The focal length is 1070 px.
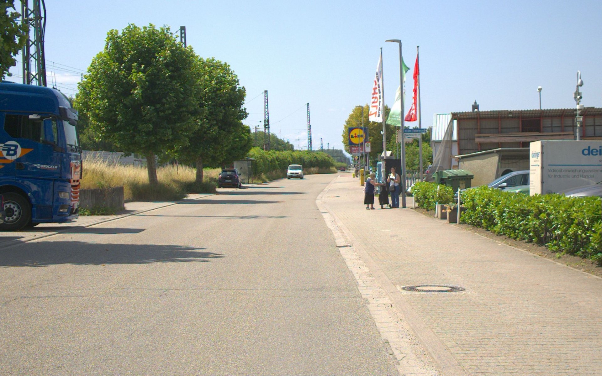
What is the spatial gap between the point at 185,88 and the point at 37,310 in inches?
1692

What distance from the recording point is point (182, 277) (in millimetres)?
15450

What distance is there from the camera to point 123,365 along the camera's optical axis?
8411 millimetres

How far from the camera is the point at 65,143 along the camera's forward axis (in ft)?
89.5

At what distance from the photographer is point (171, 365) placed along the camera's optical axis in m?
8.47

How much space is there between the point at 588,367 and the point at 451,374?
1092 mm

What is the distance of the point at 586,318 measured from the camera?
35.2ft

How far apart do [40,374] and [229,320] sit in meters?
3.22

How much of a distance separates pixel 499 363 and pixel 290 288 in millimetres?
5910

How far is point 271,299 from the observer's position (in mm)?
12844

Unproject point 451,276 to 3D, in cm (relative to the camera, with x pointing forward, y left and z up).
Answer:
(1510, -214, -129)

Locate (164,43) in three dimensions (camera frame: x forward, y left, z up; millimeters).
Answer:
(55768, 6977, 7259)

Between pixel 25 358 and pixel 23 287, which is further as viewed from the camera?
pixel 23 287

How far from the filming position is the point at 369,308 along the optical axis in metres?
12.0

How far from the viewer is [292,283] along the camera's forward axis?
14.6 meters

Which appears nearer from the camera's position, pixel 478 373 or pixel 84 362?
pixel 478 373

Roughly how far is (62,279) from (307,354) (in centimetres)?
708

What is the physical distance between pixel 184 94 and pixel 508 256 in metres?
37.6

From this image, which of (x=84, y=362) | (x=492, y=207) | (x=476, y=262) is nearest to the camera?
(x=84, y=362)

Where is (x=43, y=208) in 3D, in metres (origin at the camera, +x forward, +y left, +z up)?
(27.30, 6.51, -0.61)

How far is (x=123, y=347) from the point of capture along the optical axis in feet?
30.7

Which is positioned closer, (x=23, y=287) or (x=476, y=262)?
(x=23, y=287)

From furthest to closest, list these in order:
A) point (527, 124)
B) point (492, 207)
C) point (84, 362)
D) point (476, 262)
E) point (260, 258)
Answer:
point (527, 124), point (492, 207), point (260, 258), point (476, 262), point (84, 362)
